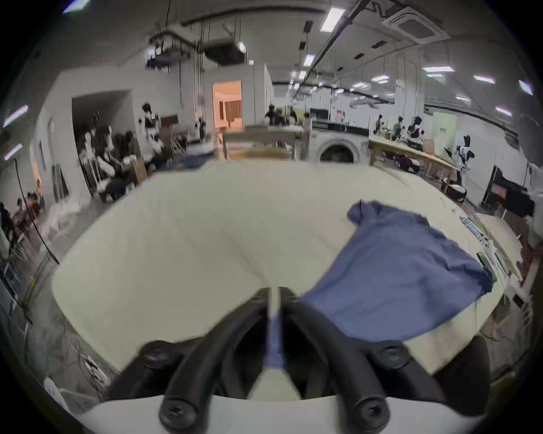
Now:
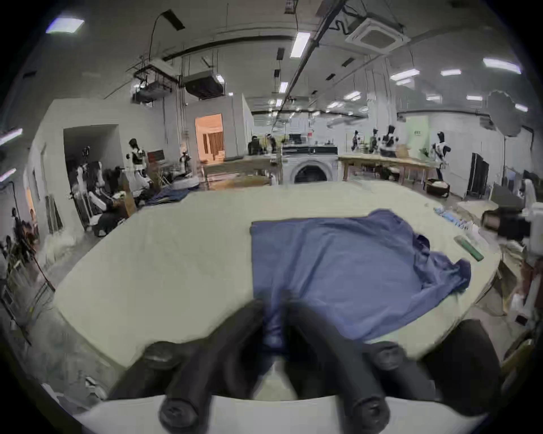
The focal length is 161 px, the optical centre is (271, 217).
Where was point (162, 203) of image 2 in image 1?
[174, 171]
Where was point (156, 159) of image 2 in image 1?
[170, 124]
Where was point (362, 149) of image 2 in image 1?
[384, 134]
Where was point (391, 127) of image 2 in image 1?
[418, 119]
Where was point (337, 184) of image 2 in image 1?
[369, 170]
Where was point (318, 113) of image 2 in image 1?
[342, 90]
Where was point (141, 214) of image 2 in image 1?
[151, 183]
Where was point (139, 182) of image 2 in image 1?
[150, 147]
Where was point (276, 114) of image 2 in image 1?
[297, 86]
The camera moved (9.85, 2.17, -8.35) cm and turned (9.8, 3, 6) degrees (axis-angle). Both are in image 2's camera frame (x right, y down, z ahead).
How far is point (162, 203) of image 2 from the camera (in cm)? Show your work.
In image 1: (174, 171)
Lens distortion: too large to triangulate
Depth by eye ≈ 89.3 cm
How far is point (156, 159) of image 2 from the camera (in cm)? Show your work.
In image 1: (170, 124)
Lens distortion: too large to triangulate
Depth by eye ≈ 413.0 cm
